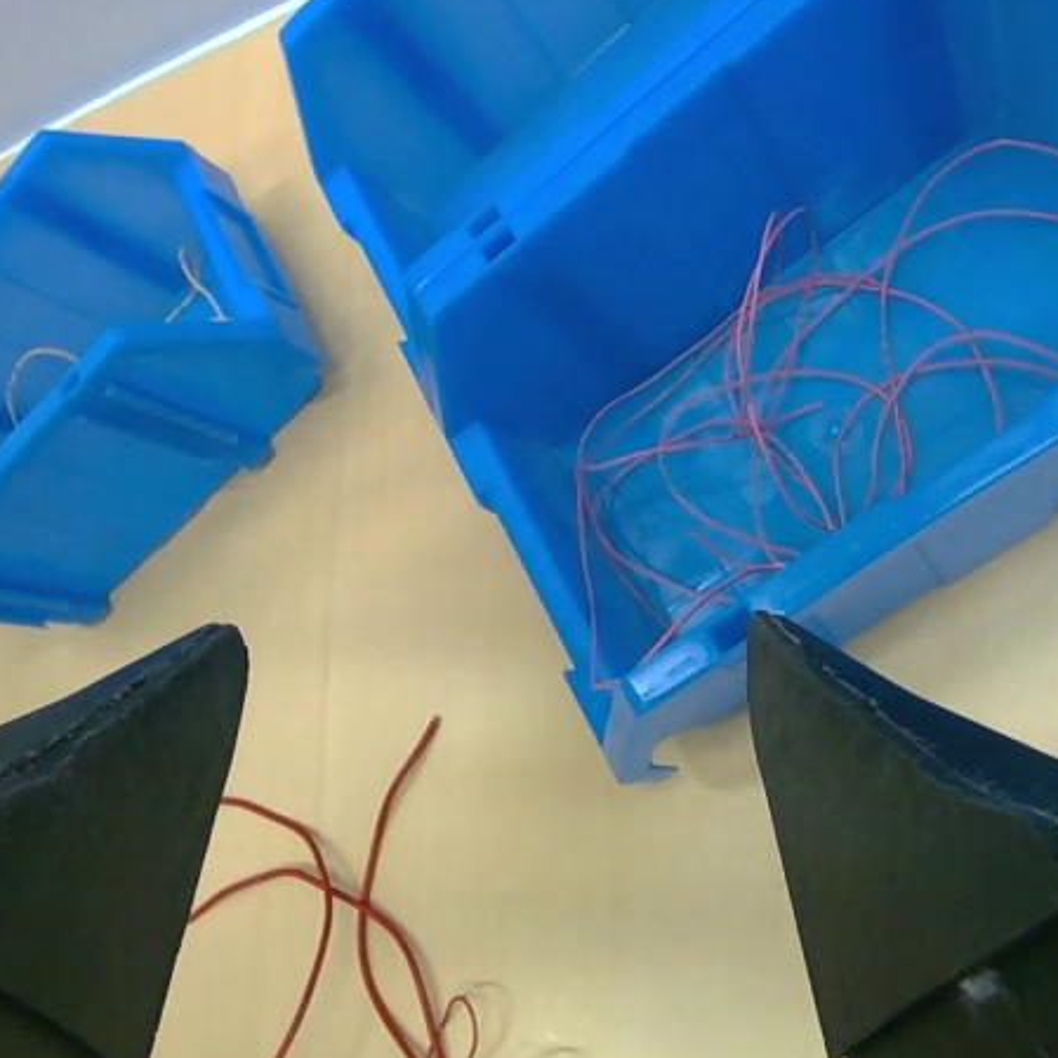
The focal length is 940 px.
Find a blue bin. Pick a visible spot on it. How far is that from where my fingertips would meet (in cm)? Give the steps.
Where the fingertips would meet: pixel (492, 640), depth ≈ 14.9 cm
Blue bin: pixel (114, 389), depth ≈ 38.4 cm
Forward = object depth - fingertip depth = 38.4 - 14.9 = 23.5 cm
Right of the fingertips ≈ -16.5 cm
Down from the fingertips ≈ -7.3 cm
Total distance = sqrt(forward^2 + right^2 + down^2) = sqrt(23.5^2 + (-16.5)^2 + (-7.3)^2) = 29.6 cm
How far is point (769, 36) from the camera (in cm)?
25.5
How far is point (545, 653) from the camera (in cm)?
37.0
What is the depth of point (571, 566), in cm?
31.9
